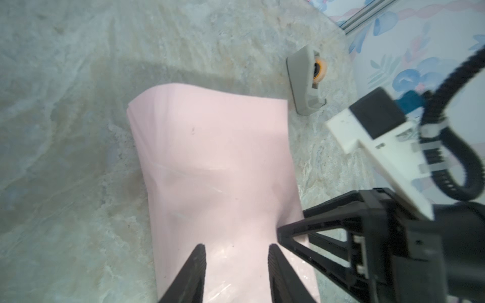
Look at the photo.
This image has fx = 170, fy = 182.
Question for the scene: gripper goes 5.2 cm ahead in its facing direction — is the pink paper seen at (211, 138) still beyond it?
Yes
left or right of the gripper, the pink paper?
Left
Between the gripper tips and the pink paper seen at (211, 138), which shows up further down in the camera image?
The gripper tips
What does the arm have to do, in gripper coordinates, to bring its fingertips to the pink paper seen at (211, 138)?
Left: 2.2 cm, up: 3.3 cm, forward: 7.9 cm
